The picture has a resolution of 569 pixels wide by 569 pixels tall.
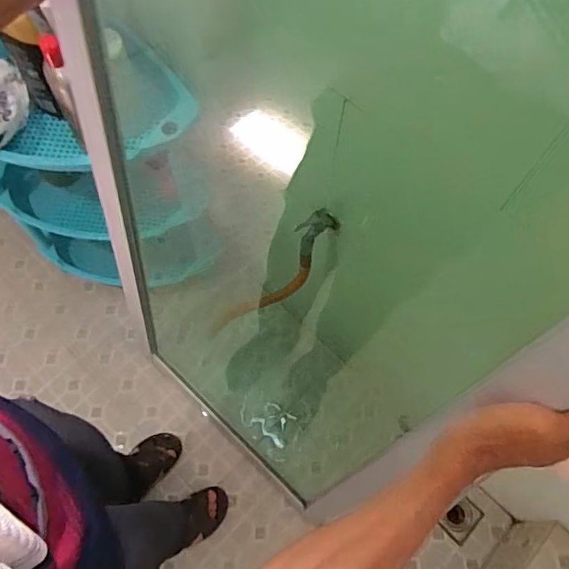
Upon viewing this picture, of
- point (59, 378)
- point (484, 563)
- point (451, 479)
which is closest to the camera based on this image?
point (451, 479)

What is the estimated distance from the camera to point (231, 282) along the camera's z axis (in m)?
1.587

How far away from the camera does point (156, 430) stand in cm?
134.9

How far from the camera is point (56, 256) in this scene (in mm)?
1344

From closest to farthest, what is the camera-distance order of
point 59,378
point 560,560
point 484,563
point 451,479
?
point 451,479, point 560,560, point 484,563, point 59,378

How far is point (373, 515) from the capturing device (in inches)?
16.16

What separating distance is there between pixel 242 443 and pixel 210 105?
103.6 cm

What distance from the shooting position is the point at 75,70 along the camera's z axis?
75.4 centimetres

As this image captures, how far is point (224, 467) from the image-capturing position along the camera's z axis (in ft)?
4.292

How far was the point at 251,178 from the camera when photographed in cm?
192.0

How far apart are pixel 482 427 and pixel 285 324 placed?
1015 millimetres

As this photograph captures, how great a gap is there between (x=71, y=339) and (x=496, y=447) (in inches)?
49.81

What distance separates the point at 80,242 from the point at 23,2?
89.0 cm

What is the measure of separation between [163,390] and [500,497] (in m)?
0.883

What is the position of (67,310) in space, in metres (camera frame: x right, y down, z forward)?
(-0.616, 0.073, 1.464)

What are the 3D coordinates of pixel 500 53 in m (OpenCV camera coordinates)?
(0.266, -0.284, 0.643)

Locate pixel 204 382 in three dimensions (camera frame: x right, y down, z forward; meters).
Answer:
(-0.217, 0.264, 1.418)

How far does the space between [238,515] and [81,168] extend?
88.2 centimetres

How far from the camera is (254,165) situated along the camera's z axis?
1967 mm

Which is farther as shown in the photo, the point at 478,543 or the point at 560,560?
the point at 478,543

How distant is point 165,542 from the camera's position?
1.200 m

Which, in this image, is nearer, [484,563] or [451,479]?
[451,479]
